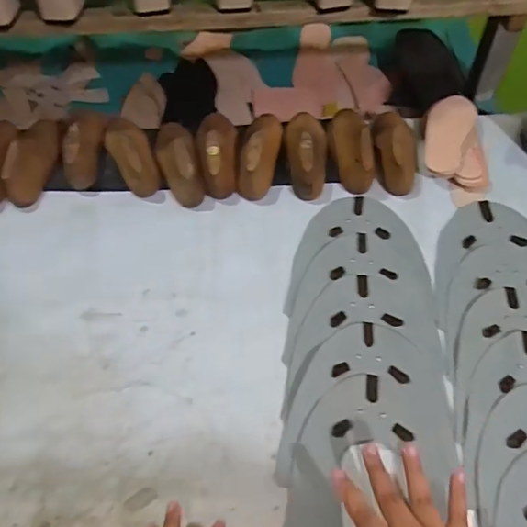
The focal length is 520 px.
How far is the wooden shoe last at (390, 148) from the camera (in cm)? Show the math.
Endpoints: (389, 111), (402, 195)
Actual span ≈ 10.6 cm
Span in the image = √((402 − 389)² + (195 − 111)²) = 85 px
Depth = focal length × actual span / span in the image = 520 × 10.6 / 85 = 64.8 cm
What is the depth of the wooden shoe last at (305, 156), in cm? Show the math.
Endpoints: (306, 112), (306, 200)
Actual span ≈ 10.9 cm
Span in the image = 200 − 112 = 88 px
Depth = focal length × actual span / span in the image = 520 × 10.9 / 88 = 64.4 cm
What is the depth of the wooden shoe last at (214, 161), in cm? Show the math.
Endpoints: (217, 113), (215, 198)
Actual span ≈ 10.8 cm
Span in the image = √((217 − 215)² + (198 − 113)²) = 85 px
Depth = focal length × actual span / span in the image = 520 × 10.8 / 85 = 66.1 cm
